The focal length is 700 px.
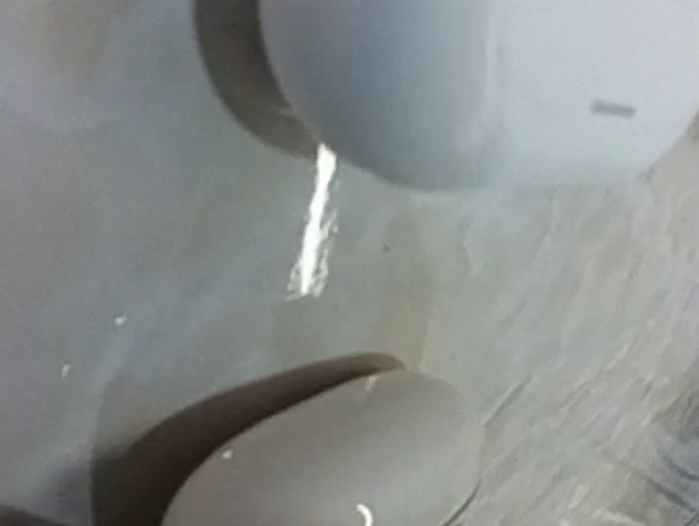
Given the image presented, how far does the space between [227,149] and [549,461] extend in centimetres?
14.1

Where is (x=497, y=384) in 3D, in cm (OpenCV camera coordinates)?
(2.9, 2.4, 13.3)

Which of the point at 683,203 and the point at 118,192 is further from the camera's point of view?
the point at 683,203

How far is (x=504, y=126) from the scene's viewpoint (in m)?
0.059

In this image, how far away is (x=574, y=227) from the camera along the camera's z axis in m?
0.124

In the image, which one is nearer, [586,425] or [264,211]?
[264,211]

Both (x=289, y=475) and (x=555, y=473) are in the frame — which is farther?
(x=555, y=473)

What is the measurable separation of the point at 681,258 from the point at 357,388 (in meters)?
0.122

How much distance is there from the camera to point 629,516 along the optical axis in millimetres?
302

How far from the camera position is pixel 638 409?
212 mm

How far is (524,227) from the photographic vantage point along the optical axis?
0.113m

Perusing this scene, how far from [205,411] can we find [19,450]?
0.079 feet

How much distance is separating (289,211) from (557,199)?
5.7cm

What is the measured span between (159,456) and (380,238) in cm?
4.0

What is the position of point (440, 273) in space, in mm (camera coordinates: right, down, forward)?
(13, 2, 103)

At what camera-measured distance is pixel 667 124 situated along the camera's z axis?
0.078 metres

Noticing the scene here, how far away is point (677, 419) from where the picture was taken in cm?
26.4

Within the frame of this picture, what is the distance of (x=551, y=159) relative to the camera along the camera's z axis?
0.221ft

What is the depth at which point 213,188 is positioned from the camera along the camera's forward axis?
0.232 feet

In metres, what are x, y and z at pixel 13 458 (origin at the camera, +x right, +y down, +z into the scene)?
(-0.037, 0.021, 0.069)

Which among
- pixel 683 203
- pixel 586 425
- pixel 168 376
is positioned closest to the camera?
pixel 168 376

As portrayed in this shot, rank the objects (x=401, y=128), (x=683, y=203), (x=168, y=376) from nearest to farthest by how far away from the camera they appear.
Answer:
(x=401, y=128) < (x=168, y=376) < (x=683, y=203)

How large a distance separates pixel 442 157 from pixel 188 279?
1.21 inches
